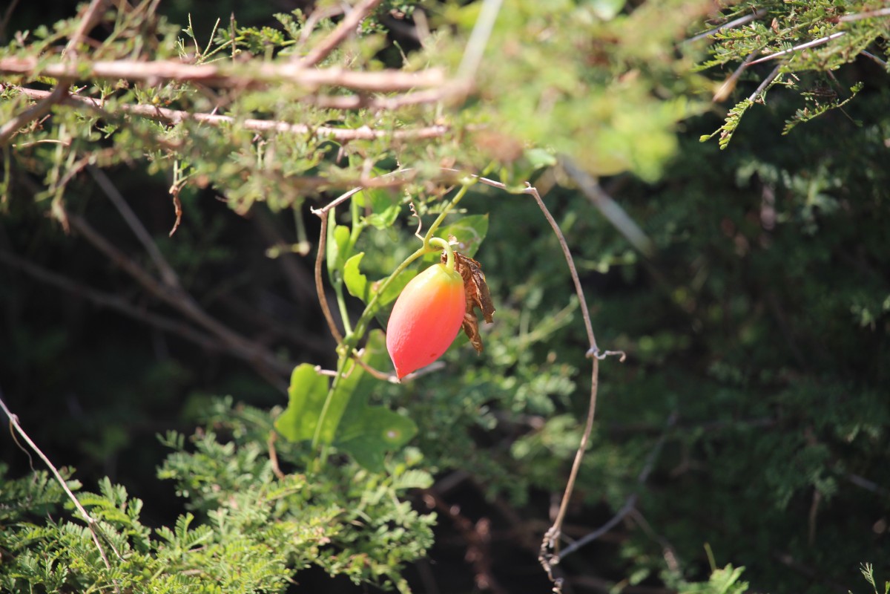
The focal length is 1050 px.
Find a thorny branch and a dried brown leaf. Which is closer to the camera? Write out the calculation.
Thorny branch: at (245, 122), depth ≈ 35.5 cm
Dried brown leaf: at (473, 297), depth ≈ 40.5 cm
Compare the depths: 35.5 < 40.5
Answer: thorny branch
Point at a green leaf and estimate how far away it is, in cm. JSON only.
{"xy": [371, 419], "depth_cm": 45.7}
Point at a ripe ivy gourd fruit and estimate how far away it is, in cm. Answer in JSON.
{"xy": [426, 318], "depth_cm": 37.9}
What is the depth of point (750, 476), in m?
0.552
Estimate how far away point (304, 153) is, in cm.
34.6
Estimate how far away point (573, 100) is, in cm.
29.0
